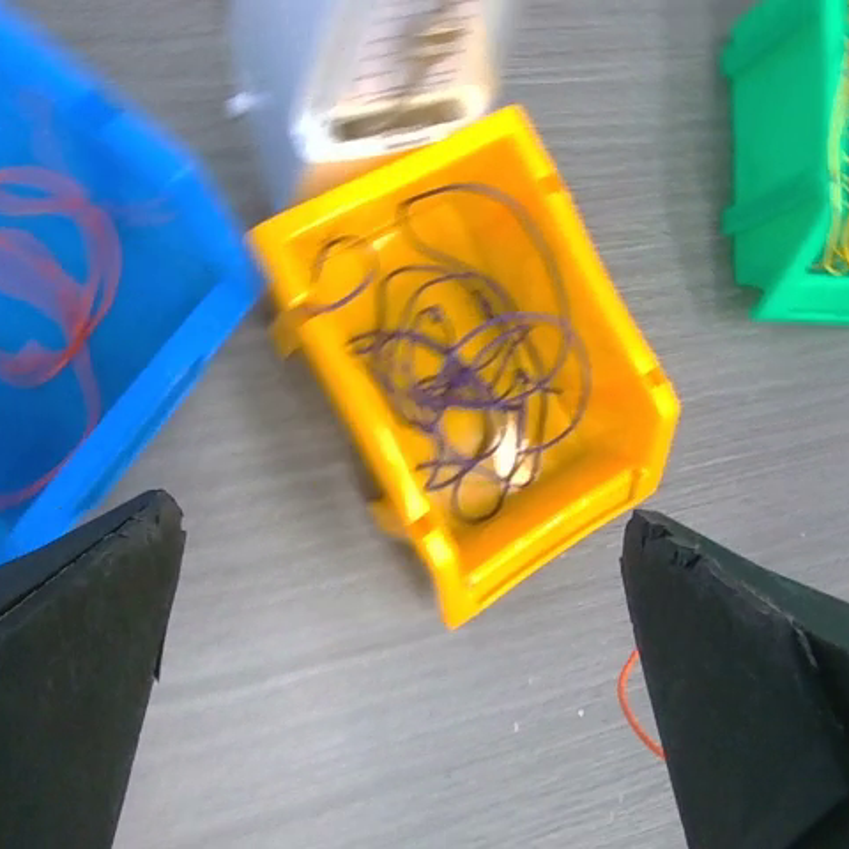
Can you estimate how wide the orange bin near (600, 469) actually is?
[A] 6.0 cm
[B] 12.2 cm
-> [B] 12.2 cm
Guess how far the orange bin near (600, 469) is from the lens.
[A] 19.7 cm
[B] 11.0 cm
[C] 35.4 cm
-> [C] 35.4 cm
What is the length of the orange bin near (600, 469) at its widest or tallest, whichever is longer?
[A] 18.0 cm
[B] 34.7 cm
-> [A] 18.0 cm
